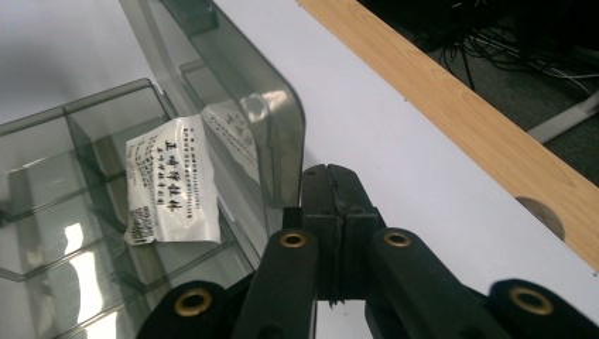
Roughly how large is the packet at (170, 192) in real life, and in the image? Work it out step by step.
Actual size ≈ 7.6 cm
Edge pixels: (168, 123), (172, 240)
Size in pixels = √((172 − 168)² + (240 − 123)²) = 117 px
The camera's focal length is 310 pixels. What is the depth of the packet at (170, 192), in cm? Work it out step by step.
Depth = focal length × actual size / size in pixels = 310 × 7.6 / 117 = 20.1 cm
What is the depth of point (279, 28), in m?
0.37
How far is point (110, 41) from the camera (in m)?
0.34
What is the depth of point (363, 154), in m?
0.27
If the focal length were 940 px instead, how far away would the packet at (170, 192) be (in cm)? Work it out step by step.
Depth = focal length × actual size / size in pixels = 940 × 7.6 / 117 = 61.1 cm
